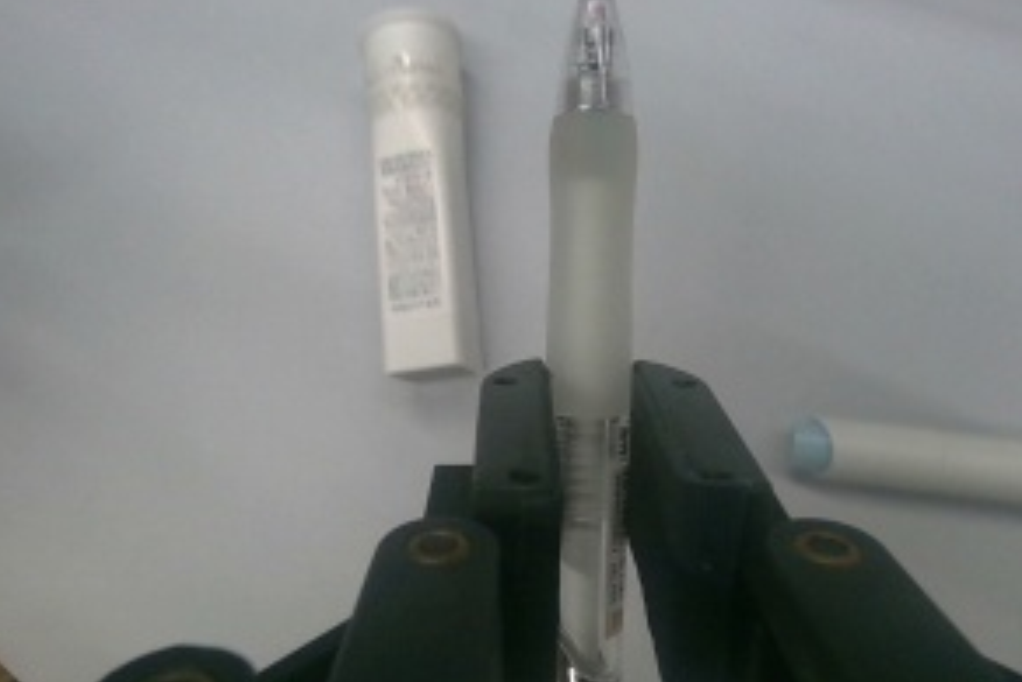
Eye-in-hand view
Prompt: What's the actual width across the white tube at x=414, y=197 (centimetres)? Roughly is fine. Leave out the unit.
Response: 2

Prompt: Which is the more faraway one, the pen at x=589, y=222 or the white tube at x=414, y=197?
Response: white tube

